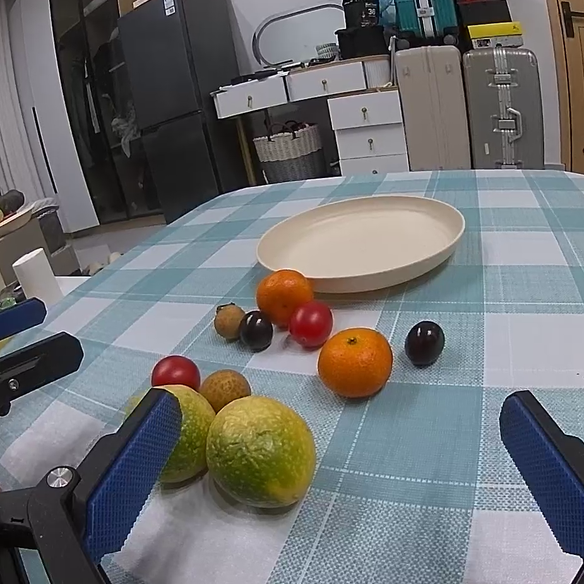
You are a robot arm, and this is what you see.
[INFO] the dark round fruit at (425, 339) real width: 2.7 cm.
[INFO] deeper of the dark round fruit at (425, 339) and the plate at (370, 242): The plate.
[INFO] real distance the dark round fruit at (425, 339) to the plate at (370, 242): 19.4 cm.
